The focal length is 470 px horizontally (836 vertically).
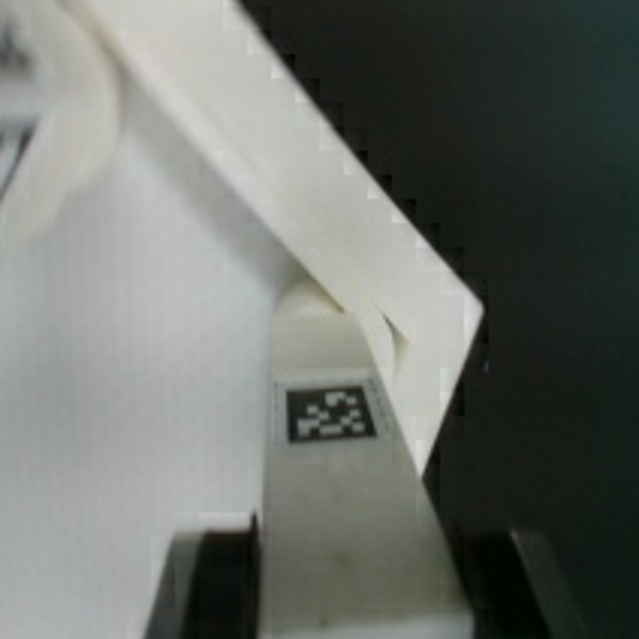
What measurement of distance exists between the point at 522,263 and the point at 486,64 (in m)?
0.050

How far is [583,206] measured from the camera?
201 millimetres

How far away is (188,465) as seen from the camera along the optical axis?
0.659 feet

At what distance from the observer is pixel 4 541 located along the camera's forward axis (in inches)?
7.82

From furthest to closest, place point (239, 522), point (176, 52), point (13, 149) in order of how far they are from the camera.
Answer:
point (239, 522) → point (176, 52) → point (13, 149)

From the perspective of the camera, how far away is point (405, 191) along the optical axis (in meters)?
0.195

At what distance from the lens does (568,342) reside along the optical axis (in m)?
0.208

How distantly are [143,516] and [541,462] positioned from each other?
17.5 centimetres

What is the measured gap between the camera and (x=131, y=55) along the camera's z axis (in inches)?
6.21

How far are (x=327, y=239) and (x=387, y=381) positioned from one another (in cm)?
3.8

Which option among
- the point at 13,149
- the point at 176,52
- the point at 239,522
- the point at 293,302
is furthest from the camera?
the point at 239,522

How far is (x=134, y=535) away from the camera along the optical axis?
0.203 meters

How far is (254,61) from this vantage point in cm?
15.9

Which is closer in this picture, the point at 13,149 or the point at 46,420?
the point at 13,149

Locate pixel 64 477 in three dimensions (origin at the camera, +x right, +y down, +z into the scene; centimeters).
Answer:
(-10.4, 3.7, 19.8)

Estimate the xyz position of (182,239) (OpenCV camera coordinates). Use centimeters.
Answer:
(-5.4, -1.8, 18.9)

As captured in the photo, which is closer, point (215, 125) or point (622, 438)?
point (215, 125)

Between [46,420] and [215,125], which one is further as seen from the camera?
[46,420]

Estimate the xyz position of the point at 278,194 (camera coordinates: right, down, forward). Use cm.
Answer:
(-1.4, -2.5, 16.6)

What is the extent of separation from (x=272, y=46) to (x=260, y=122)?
0.100ft

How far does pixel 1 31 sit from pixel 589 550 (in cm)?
25.0

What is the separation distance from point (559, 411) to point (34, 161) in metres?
0.206

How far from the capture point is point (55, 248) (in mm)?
186
